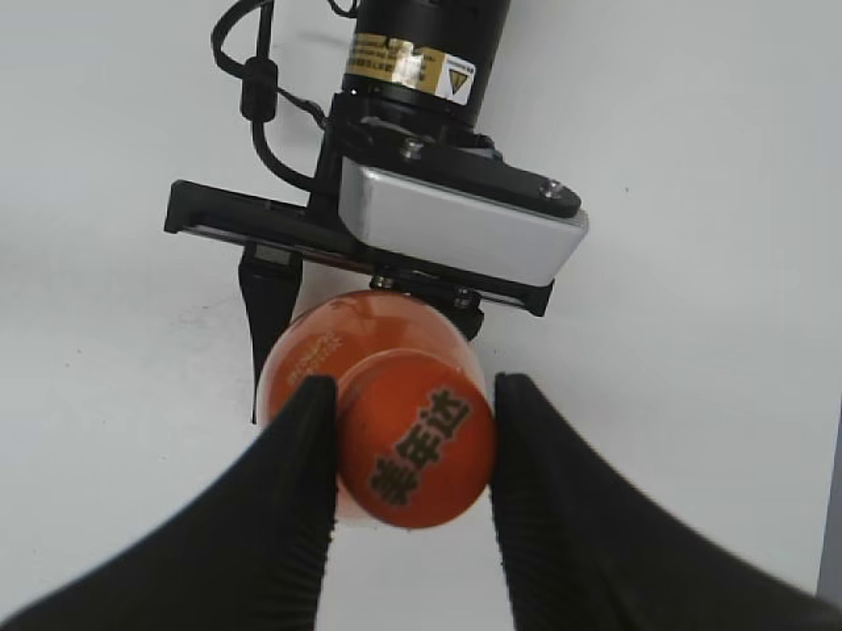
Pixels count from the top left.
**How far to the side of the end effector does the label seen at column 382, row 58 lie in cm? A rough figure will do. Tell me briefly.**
Just about 1 cm left.

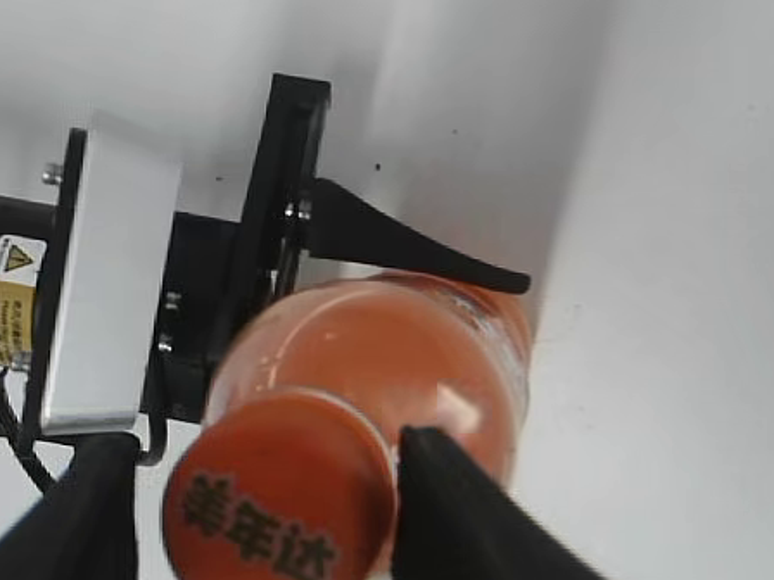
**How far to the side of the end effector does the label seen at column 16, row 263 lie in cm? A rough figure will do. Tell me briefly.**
Just about 9 cm left.

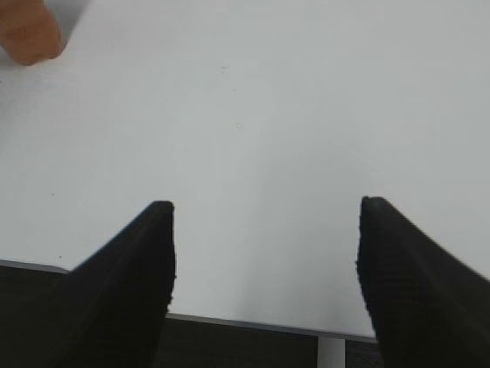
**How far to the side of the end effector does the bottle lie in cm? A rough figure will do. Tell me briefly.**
Just about 24 cm left.

